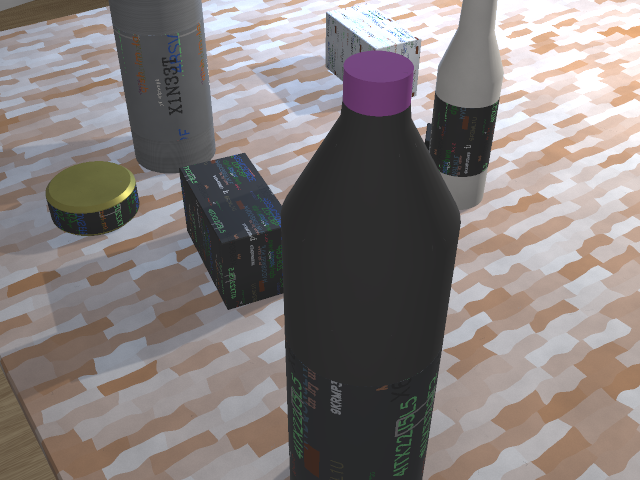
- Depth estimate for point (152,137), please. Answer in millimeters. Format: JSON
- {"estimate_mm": 791}
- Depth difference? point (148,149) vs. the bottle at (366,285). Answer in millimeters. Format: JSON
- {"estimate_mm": 455}
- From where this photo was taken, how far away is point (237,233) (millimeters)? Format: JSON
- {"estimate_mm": 619}
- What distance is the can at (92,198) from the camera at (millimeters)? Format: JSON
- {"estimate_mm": 721}
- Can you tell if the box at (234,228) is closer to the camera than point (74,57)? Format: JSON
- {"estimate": true}
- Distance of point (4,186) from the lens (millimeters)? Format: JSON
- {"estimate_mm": 797}
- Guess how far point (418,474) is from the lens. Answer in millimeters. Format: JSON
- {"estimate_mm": 473}
